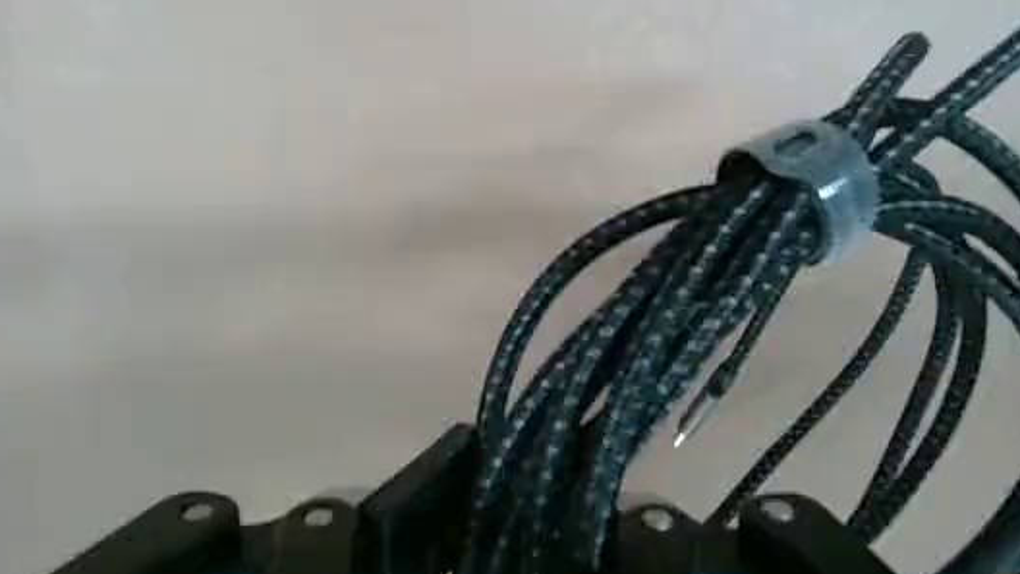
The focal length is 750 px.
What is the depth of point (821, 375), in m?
0.340
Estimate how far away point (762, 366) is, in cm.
33.7
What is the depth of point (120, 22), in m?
0.288
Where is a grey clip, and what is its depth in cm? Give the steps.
Location: (808, 171)
Edge pixels: (783, 126), (863, 233)
Apparent size = sqrt((863 - 783)^2 + (233 - 126)^2) = 134 px
True size: about 2.3 cm
Distance from the camera = focal length * true size / apparent size = 750 * 2.3 / 134 = 12.9 cm
